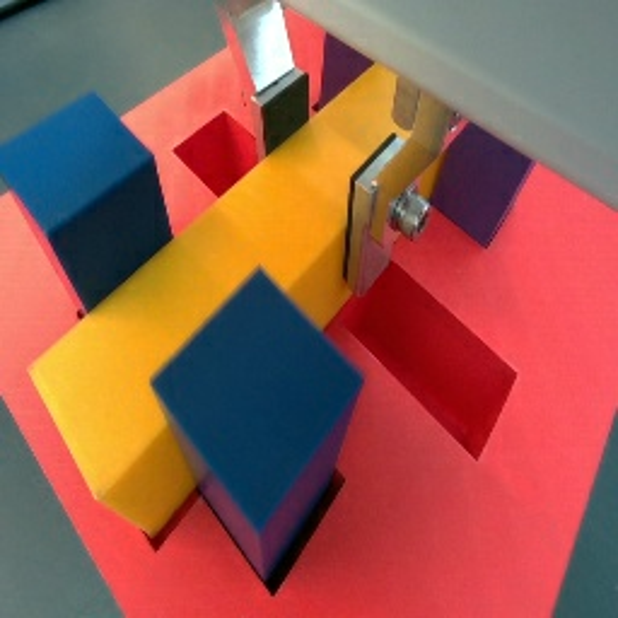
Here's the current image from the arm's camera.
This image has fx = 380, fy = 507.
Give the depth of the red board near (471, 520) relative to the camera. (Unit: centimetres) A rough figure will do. 12 centimetres
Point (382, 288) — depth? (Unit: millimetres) 173 millimetres
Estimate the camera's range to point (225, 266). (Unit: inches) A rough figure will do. 4 inches
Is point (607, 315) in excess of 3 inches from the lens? Yes
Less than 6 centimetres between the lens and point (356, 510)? No
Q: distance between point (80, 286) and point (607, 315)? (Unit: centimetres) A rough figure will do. 19 centimetres
